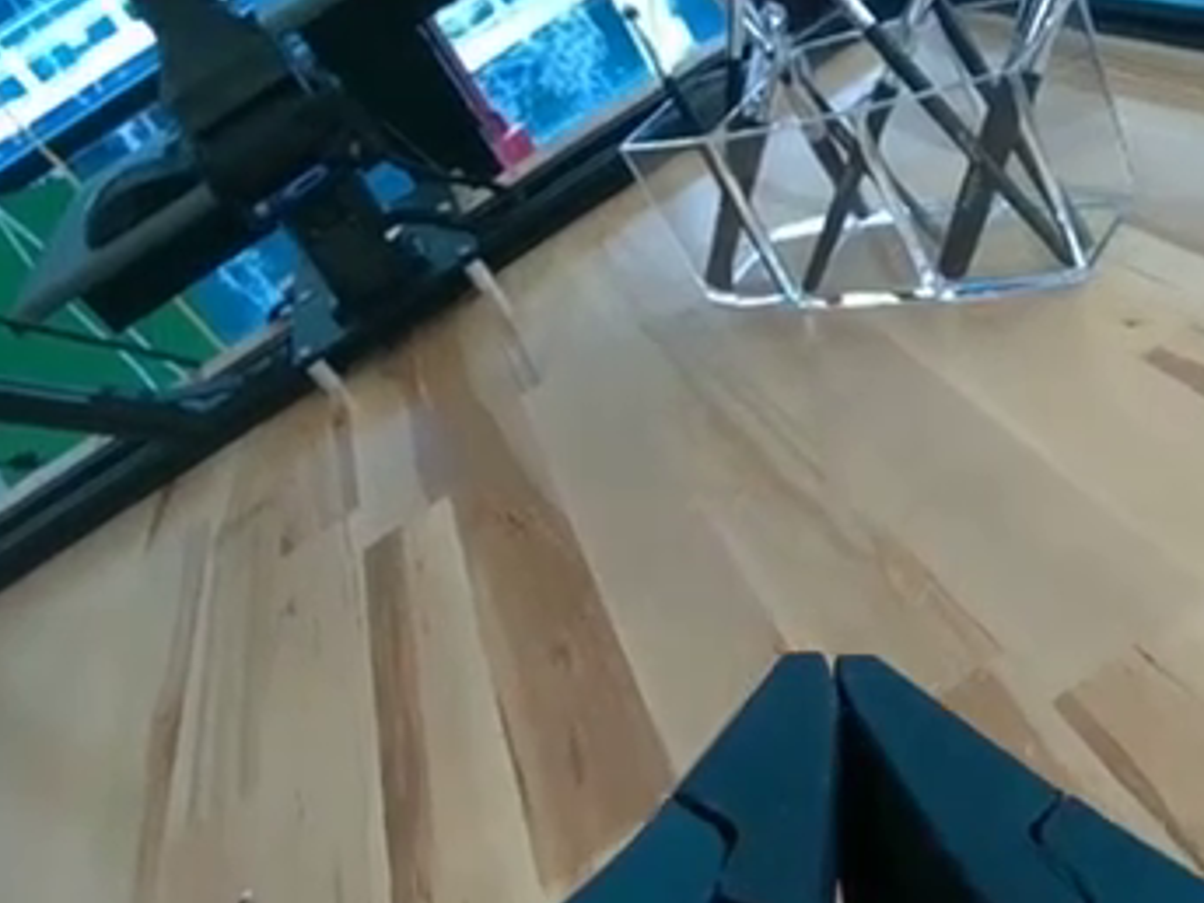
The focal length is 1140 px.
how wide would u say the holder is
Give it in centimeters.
9.7 centimeters

